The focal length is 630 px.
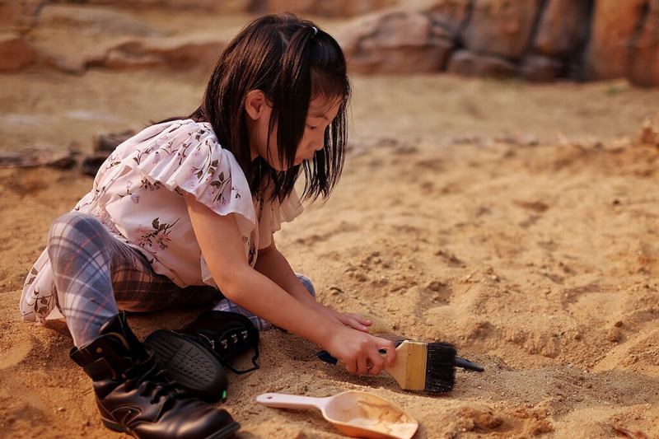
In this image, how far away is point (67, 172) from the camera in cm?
327

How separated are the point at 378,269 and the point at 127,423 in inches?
48.4

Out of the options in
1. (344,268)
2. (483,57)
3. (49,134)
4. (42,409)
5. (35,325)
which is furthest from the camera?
(483,57)

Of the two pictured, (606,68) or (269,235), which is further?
(606,68)

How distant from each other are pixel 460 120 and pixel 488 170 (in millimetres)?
1770

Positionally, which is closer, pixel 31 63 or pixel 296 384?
pixel 296 384

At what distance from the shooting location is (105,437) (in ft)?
4.48

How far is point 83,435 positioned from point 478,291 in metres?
1.37

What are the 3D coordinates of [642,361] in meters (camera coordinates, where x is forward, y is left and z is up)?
(1.80, -0.90, -0.41)

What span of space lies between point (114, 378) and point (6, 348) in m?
0.47

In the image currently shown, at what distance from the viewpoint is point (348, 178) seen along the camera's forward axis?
3.79m

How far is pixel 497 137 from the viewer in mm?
4500

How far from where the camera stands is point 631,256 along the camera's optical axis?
98.5 inches

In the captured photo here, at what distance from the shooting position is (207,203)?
1.47m

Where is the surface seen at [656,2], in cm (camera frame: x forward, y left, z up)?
(599, -313, 208)

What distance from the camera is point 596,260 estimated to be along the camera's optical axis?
8.29 feet

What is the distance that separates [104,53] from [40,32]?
93 centimetres

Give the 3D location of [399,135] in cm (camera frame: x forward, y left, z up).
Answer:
(489, -55, 66)

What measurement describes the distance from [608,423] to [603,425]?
21mm

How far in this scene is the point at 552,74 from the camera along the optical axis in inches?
270

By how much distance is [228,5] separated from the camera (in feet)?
27.5

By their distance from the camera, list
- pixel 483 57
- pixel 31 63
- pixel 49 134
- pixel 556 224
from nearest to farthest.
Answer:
1. pixel 556 224
2. pixel 49 134
3. pixel 31 63
4. pixel 483 57

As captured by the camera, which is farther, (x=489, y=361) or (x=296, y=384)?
(x=489, y=361)
